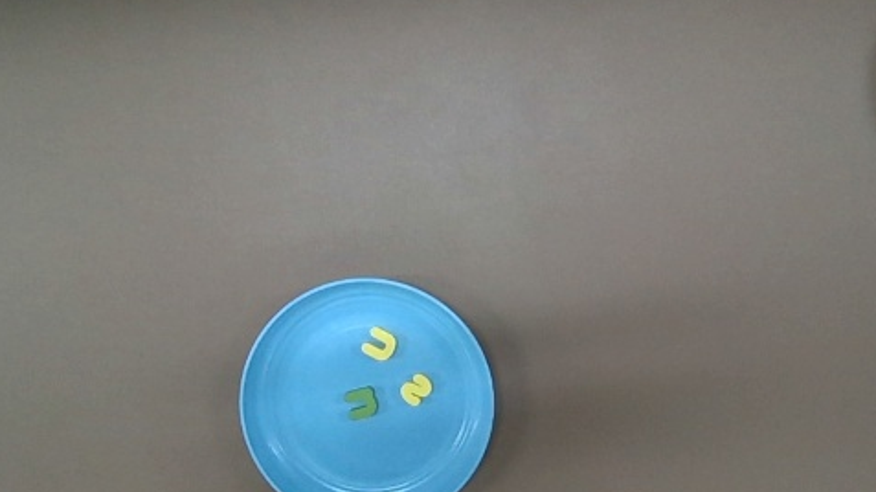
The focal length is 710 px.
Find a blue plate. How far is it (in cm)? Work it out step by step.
Location: (368, 380)
Opposite edges: (241, 403), (493, 403)
Size in the image = 493 − 241 = 252 px
True size ≈ 19.7 cm
Distance from the camera = focal length × true size ÷ size in the image = 710 × 19.7 ÷ 252 = 55.5 cm
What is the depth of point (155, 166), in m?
0.571
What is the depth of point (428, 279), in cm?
57.3
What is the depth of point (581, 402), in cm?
57.7
